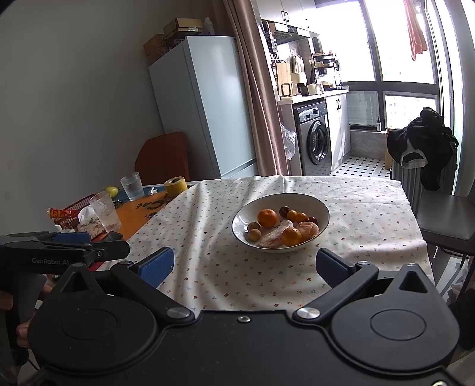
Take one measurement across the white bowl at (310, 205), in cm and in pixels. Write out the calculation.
Actual span ≈ 20.6 cm
Edges: (231, 228), (329, 218)
Apparent span = sqrt((329 - 231)^2 + (228 - 218)^2) = 99 px
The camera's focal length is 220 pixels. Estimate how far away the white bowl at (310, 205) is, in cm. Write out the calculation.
Distance from the camera = focal length * actual span / apparent span = 220 * 20.6 / 99 = 45.8 cm
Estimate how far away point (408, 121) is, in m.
2.123
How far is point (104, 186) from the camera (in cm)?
130.3
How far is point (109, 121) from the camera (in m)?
1.240
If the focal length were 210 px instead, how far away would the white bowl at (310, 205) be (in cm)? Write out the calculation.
Distance from the camera = focal length * actual span / apparent span = 210 * 20.6 / 99 = 43.7 cm
